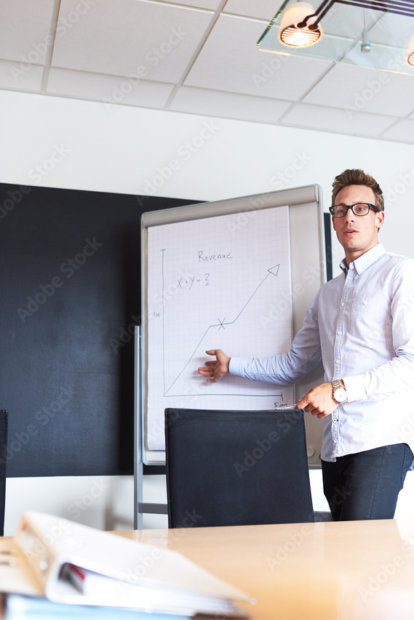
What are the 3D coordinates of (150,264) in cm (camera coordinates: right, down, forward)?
(-31, -25, 308)

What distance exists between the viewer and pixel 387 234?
4.00 meters

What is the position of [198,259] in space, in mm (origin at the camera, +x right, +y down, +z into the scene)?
(-46, -268, 2989)

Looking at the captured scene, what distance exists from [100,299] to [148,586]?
2.79 metres

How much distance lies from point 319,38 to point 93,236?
6.60 feet

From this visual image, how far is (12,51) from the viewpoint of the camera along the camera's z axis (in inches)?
121

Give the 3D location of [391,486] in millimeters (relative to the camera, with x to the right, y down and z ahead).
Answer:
(686, 656, 2066)

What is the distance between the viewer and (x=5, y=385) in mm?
3069

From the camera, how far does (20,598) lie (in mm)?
567

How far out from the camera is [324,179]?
396cm

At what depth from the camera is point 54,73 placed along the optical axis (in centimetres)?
327

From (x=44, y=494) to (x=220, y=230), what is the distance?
5.66ft

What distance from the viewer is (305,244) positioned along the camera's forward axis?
280 centimetres

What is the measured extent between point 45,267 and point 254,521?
220 centimetres

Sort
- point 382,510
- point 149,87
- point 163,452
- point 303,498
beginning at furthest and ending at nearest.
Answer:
point 149,87 > point 163,452 > point 382,510 > point 303,498

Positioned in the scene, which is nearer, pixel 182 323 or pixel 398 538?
pixel 398 538

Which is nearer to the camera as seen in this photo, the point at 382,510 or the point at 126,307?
the point at 382,510

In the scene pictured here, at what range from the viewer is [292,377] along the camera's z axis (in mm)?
2673

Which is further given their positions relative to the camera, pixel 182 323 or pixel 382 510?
pixel 182 323

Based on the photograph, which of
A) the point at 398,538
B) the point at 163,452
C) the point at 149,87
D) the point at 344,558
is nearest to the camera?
the point at 344,558

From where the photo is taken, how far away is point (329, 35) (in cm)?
164

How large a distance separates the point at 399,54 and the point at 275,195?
1.29m

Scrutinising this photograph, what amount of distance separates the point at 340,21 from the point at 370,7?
0.37 ft
